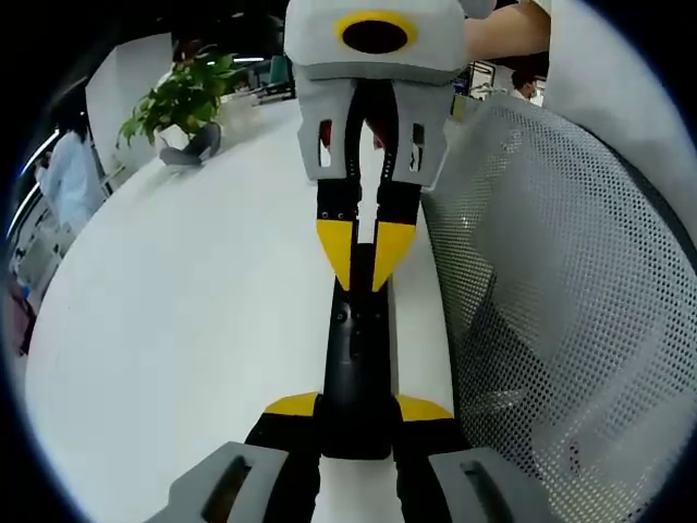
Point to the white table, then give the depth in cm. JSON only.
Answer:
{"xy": [196, 327], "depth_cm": 15.5}

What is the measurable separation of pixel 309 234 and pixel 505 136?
0.690ft

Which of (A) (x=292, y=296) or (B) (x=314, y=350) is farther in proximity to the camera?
(A) (x=292, y=296)

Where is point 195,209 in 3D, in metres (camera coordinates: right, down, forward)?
(-0.246, -0.106, 0.267)

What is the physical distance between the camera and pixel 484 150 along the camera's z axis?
0.558 feet

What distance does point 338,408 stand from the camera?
11.8cm

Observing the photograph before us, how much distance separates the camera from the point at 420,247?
0.208 m

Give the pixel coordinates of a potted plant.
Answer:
[185, 98]

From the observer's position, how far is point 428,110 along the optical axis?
0.094 metres

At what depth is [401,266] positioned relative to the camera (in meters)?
0.194

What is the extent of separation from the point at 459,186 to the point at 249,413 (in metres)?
0.261

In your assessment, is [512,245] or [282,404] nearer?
[282,404]

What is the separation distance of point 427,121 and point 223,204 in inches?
11.12

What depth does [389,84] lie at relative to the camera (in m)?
0.092

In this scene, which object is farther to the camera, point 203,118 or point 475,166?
point 203,118

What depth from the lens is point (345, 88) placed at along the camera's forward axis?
9.1 cm

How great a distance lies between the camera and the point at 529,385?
10.4 centimetres

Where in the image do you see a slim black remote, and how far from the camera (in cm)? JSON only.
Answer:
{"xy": [354, 360], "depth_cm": 13.5}

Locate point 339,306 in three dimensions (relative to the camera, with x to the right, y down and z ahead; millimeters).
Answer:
(-14, 18, 157)

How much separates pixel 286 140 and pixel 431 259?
43.8 centimetres
